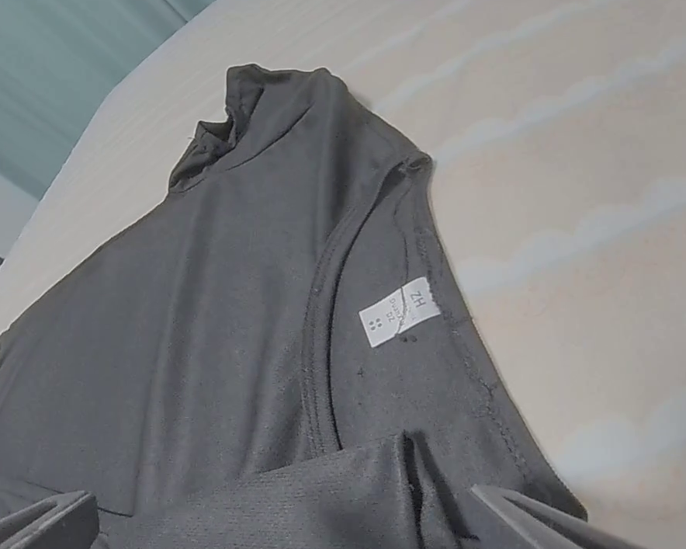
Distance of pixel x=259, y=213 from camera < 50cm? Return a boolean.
True
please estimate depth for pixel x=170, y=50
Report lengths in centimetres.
99.4cm, roughly.
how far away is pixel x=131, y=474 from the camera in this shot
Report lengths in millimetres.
195mm.
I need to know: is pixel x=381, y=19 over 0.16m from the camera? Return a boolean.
True
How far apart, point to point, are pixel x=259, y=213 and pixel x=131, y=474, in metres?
roughly 0.182m
